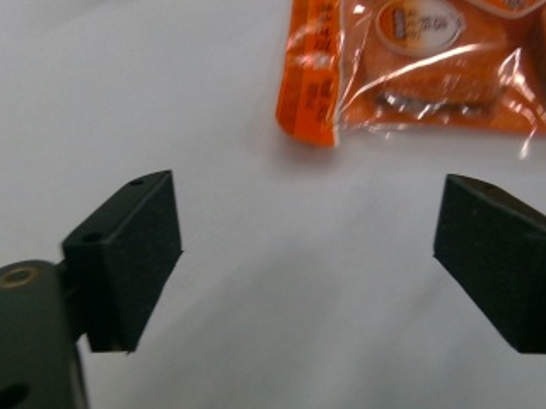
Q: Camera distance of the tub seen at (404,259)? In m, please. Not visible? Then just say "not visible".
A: not visible
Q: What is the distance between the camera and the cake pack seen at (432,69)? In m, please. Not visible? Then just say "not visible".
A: Approx. 0.164 meters
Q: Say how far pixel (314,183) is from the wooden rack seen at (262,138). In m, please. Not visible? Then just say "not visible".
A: not visible
